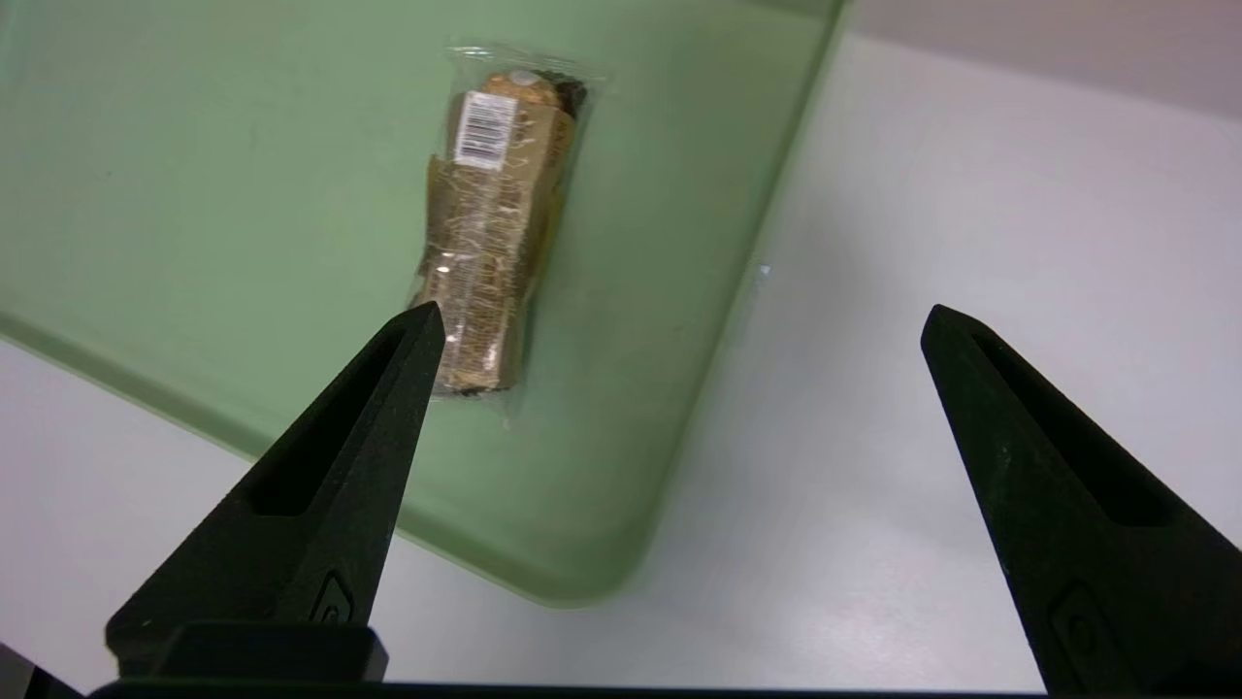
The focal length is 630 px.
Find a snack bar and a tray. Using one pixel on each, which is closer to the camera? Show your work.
Snack bar: at (495, 233), depth ~ 21.1 cm
Tray: at (195, 195), depth ~ 27.6 cm
Comparison: 21.1 < 27.6
Answer: snack bar
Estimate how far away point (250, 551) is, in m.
0.067
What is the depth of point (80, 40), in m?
0.292
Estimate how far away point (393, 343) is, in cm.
10.2
